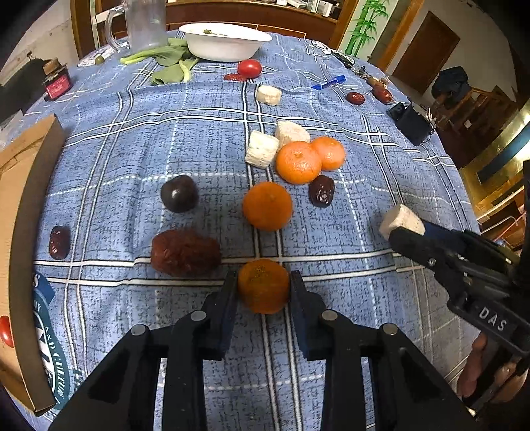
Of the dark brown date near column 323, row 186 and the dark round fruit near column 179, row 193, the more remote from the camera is the dark brown date.
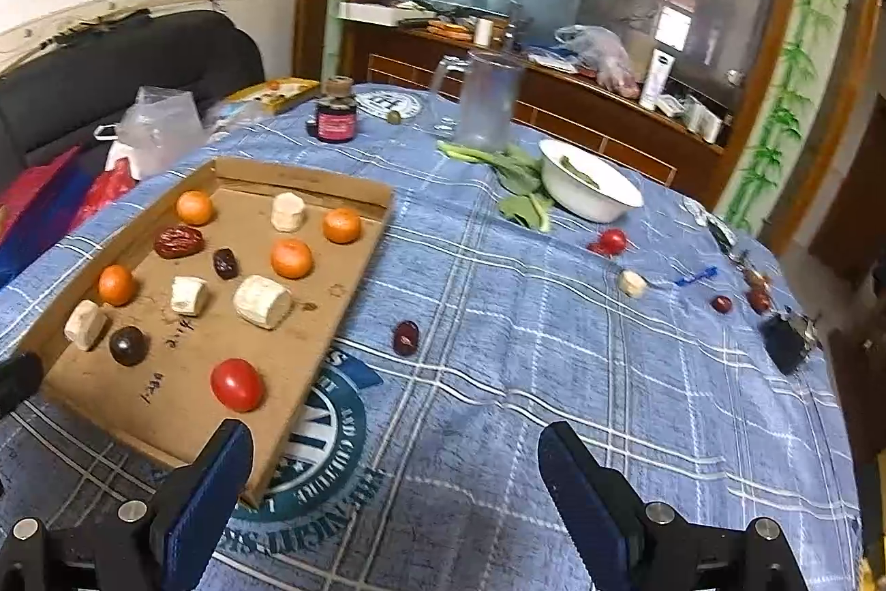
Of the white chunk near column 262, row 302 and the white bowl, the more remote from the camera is the white bowl.
